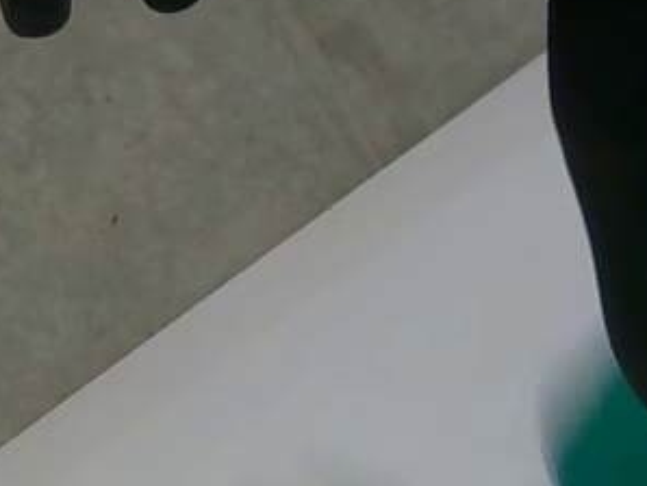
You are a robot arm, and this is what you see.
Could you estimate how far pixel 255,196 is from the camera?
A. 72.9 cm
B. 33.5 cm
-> A
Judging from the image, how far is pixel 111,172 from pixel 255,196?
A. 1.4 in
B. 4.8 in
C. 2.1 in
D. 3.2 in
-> B
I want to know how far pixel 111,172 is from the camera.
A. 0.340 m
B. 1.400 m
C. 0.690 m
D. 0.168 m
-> C
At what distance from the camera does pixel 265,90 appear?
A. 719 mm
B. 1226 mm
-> A
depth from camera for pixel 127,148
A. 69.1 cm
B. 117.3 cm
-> A
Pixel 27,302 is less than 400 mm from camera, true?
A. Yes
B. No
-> B
